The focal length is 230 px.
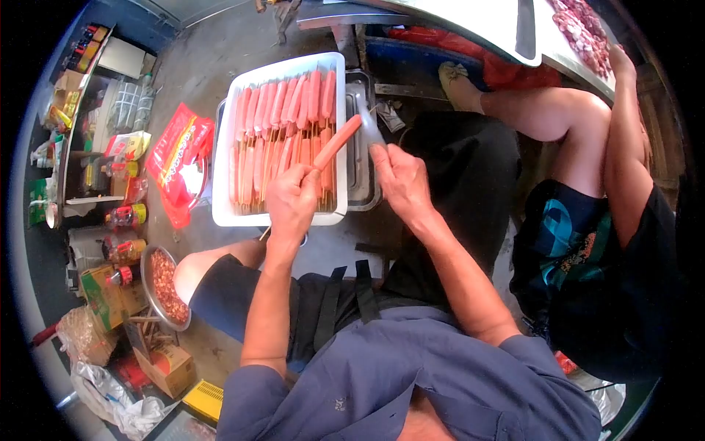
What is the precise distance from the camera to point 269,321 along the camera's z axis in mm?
302

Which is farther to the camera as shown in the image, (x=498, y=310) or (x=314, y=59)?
(x=314, y=59)

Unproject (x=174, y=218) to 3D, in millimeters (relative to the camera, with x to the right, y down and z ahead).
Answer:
(-588, -25, 579)

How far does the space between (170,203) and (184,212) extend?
71mm

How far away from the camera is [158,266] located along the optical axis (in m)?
0.766

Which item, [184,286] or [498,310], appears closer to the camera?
[498,310]

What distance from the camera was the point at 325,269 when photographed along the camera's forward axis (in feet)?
2.459

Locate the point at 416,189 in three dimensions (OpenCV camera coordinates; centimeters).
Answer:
(8.8, -5.0, 29.2)

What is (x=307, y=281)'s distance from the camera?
46.8 cm

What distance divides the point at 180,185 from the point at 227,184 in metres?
0.311

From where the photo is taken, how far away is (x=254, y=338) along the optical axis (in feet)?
0.971

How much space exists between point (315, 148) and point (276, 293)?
26.2 cm

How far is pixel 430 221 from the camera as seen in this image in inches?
11.48

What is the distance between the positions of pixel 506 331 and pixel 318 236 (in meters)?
0.642

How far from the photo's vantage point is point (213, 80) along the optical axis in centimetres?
74.0

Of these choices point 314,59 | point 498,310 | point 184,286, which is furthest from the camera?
point 314,59

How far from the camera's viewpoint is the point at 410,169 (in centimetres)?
28.9

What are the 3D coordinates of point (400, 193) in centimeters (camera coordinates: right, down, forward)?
(6.6, -4.4, 29.6)

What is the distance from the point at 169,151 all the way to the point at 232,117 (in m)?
0.382

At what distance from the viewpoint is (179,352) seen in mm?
896

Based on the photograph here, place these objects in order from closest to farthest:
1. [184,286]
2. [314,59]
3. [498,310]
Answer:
[498,310] < [184,286] < [314,59]

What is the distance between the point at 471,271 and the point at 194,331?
4.433 ft

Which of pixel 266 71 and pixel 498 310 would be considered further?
pixel 266 71
